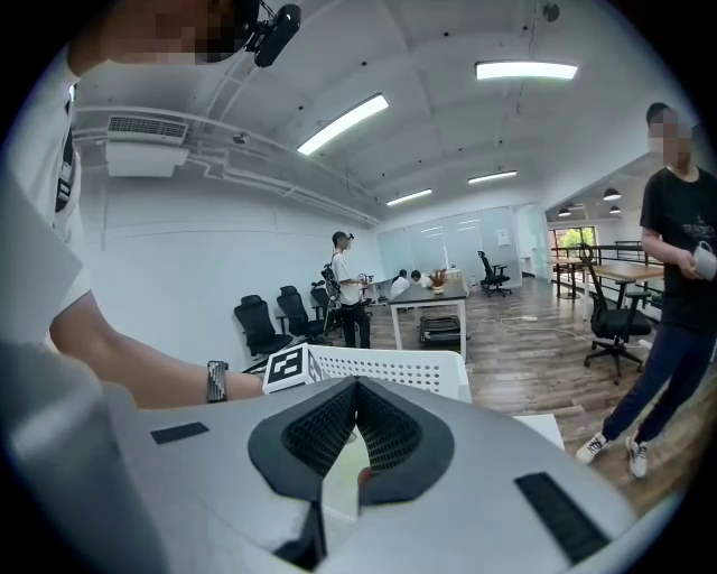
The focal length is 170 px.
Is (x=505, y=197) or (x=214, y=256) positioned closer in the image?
(x=214, y=256)

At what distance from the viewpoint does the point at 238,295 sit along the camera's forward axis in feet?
6.850

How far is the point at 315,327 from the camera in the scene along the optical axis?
2671 millimetres

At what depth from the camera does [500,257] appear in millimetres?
3814

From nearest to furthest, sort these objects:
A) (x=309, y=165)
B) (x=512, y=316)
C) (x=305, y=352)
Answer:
(x=305, y=352) < (x=512, y=316) < (x=309, y=165)

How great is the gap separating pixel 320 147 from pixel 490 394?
13.763 feet

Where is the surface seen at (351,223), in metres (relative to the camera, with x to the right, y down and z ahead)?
(-0.230, -1.866, 4.643)

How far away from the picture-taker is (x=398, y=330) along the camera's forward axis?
6.298 feet

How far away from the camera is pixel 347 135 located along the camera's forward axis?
2359 millimetres

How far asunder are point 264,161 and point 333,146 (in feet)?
4.186

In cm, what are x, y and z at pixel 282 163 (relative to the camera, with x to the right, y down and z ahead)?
(-132.9, -219.2, 239.7)

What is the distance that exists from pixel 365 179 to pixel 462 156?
2.546 meters

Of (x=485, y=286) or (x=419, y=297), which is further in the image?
(x=485, y=286)

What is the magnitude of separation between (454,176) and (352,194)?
298.2 centimetres

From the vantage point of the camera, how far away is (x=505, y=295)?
10.804 feet

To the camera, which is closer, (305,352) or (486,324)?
(305,352)

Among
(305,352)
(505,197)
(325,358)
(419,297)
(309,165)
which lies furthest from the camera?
(505,197)

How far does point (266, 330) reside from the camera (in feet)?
7.184

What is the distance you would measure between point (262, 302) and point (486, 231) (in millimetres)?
5471

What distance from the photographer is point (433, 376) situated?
0.269m

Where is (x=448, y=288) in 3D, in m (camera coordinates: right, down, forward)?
(1.100, -0.003, 1.938)

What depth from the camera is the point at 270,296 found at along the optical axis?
8.258 ft

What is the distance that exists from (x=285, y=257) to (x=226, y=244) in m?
1.000
